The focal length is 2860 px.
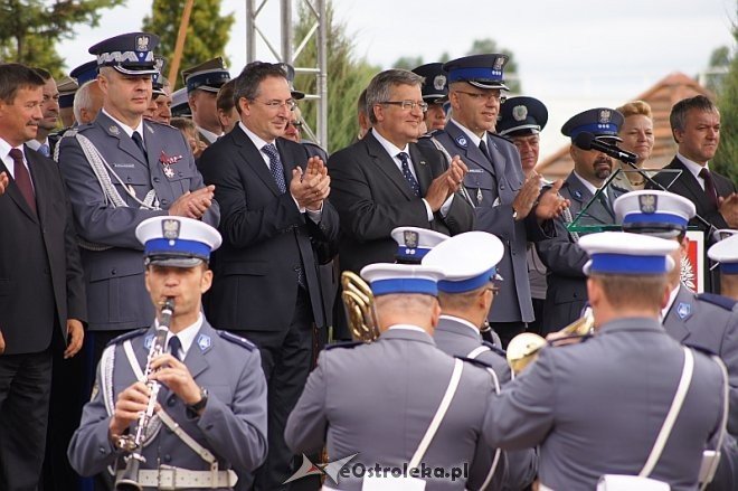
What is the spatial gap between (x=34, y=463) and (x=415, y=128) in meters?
3.40

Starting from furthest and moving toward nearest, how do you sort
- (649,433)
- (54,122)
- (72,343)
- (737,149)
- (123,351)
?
(737,149) → (54,122) → (72,343) → (123,351) → (649,433)

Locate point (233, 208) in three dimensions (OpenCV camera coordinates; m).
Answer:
(-0.71, -0.19, 15.05)

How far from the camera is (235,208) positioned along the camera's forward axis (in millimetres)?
15047

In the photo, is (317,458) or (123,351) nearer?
(123,351)

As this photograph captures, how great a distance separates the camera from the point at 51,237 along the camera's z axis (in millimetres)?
13805

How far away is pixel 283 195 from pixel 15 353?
2023 mm

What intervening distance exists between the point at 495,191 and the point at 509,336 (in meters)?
0.86

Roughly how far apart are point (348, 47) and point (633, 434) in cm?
2566

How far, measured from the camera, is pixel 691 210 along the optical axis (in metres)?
11.5

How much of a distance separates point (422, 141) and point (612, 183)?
198 cm

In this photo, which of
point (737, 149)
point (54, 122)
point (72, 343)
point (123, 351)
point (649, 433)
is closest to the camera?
point (649, 433)

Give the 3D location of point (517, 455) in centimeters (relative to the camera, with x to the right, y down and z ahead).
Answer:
(55, 77, 1055)

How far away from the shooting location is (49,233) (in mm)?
13797

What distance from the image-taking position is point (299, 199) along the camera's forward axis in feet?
48.0

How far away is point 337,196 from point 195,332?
5204 mm

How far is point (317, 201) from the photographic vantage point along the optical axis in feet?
48.0

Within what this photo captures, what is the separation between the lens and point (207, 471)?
1032cm

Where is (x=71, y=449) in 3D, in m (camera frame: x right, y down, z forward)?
(-1.09, 0.74, 10.44)

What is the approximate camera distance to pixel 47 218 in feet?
45.4

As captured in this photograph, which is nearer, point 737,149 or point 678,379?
point 678,379

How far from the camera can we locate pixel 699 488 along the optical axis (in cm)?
991

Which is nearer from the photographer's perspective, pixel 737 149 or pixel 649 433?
pixel 649 433
